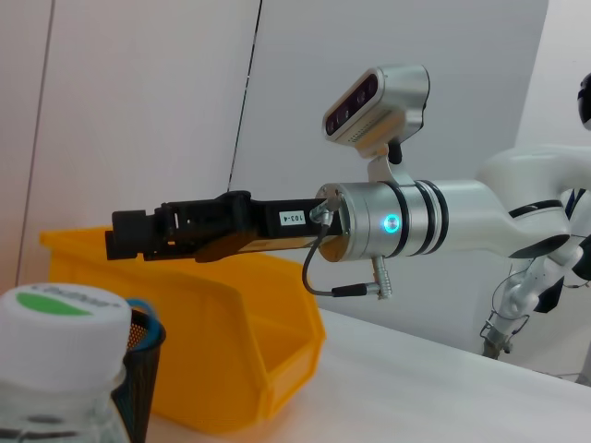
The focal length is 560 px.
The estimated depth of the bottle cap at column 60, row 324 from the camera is 0.13 m.
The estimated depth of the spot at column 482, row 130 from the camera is 0.78 m.
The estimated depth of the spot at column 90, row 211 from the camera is 0.60 m.
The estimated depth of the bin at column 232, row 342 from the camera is 0.41 m.
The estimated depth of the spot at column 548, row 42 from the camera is 2.24 m.
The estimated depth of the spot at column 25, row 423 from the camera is 0.13 m.
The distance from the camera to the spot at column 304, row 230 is 0.38 m.
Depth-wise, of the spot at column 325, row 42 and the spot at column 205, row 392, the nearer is the spot at column 205, row 392.
